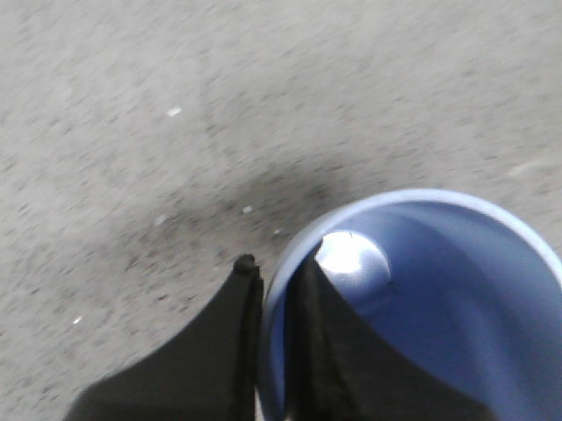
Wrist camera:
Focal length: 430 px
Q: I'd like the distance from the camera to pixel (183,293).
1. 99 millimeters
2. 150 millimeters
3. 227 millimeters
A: 3
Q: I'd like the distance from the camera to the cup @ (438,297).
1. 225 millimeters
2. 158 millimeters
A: 2
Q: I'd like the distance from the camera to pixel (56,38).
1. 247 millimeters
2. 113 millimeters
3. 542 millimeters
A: 1
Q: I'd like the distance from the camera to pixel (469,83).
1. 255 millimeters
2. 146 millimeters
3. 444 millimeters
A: 1
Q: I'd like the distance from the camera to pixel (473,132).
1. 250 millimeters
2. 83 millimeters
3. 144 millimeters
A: 1
